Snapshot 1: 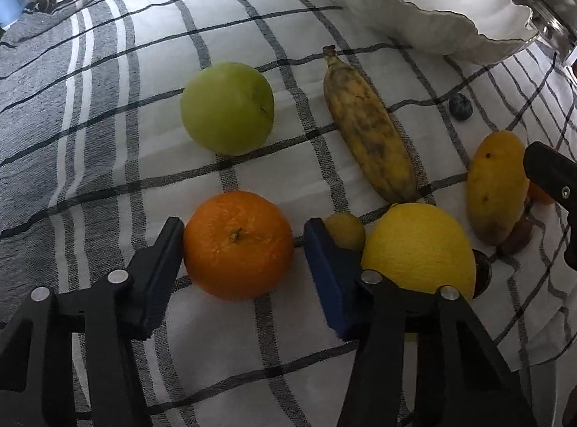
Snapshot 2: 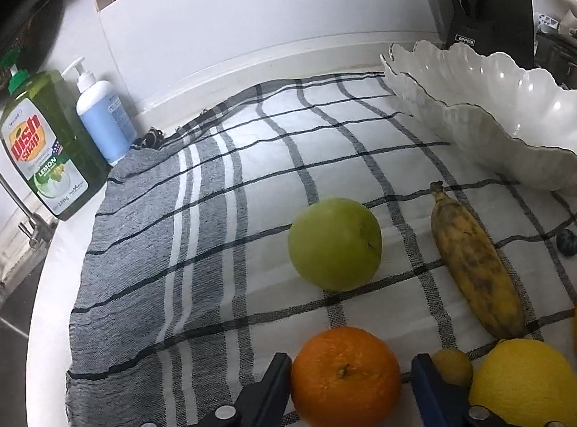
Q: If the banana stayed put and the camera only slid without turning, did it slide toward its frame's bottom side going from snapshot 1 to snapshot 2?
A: No
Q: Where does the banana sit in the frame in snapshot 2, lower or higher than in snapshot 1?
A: Lower
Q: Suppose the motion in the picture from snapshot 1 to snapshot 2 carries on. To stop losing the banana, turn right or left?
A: Right
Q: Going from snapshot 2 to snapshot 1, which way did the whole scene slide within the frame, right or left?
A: Left
